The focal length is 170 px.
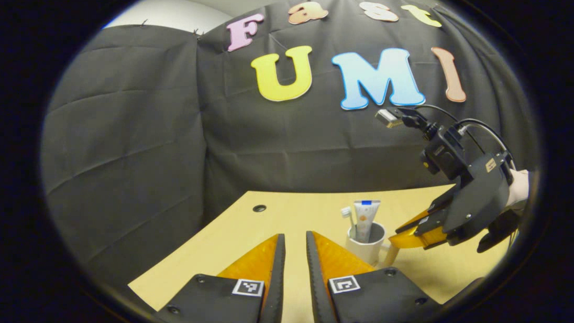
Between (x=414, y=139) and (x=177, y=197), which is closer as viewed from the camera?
(x=414, y=139)

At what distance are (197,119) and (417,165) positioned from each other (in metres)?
1.29

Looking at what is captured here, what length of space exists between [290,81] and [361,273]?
33.41 inches

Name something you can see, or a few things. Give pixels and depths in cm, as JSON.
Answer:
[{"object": "cup", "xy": [367, 246], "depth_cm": 27.8}]

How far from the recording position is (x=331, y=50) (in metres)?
0.63

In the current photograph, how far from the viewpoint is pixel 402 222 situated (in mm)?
441

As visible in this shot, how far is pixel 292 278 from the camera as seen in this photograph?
0.33 metres

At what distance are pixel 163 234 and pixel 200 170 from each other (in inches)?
21.64

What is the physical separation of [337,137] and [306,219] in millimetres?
423

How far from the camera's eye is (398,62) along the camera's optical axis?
0.51 meters

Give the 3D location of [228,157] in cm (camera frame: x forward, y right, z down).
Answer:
(97.2, -35.7, -3.1)

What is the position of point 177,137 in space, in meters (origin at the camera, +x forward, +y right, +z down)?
(0.845, -0.660, -0.166)

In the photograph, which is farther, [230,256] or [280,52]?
[280,52]

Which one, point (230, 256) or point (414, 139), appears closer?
point (230, 256)

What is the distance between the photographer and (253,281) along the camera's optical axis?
0.217 ft

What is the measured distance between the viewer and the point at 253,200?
0.83 metres

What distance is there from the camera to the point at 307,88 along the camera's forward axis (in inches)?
28.24

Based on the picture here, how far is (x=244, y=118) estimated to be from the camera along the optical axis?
87.1 centimetres
